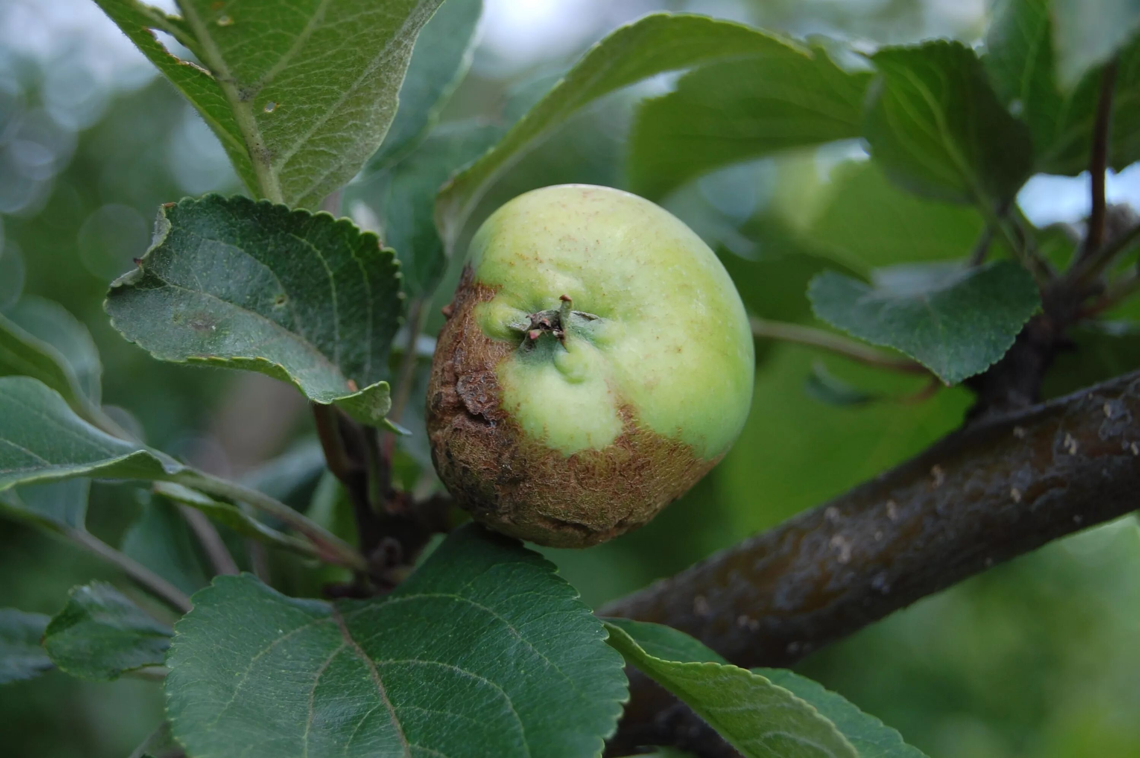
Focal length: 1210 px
Operator: Let me know the depth of the surface at 784,605. (Unit: inches)
Robot: 9.4 inches
Operator: Next: the dark green leaf at 596,82 or the green apple, which is closer to the camera?
Robot: the green apple
Operator: Say the depth of the small twig at 1099,162. (Unit: inches)
Robot: 9.5 inches
Operator: How far is the surface at 675,173 from me, looking through this camera? (Unit: inches)
Robot: 12.2 inches
Operator: Tell me if the surface at 345,0 is beyond 12 inches from the camera.
Robot: no
